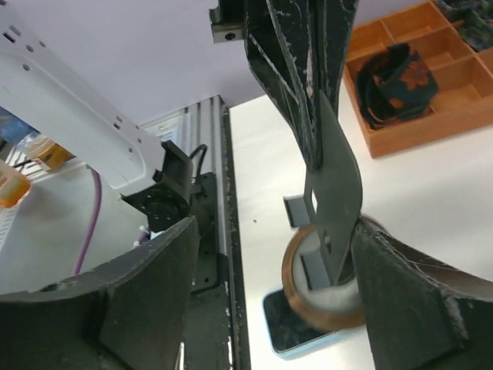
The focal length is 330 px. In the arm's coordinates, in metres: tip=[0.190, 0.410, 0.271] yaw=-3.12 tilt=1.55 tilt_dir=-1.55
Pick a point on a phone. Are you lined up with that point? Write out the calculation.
Phone: pixel (296, 338)
Spot straight below the gripper: (324, 306)
Error right in the image ≈ -0.055 m
Error up in the image ≈ 0.012 m (measured parallel to the ground, though from here the point appears below the landing spot)
Image right, in the arm's axes = (cos(yaw), sin(yaw)) = (cos(-3.12), sin(-3.12)) = (-1.000, -0.022)
Image up, in the arm's axes = (-sin(yaw), cos(yaw)) = (0.022, -1.000)
Move = error right × image right + error up × image up = -0.055 × (-1.000, -0.022) + 0.012 × (0.022, -1.000) = (0.055, -0.011) m
New position = tip + move = (0.190, 0.410) + (0.055, -0.011) = (0.245, 0.399) m
Distance to move = √(0.055² + (-0.011)²) = 0.056 m
Lined up (within 0.02 m)? 0.056 ≥ 0.02, so no
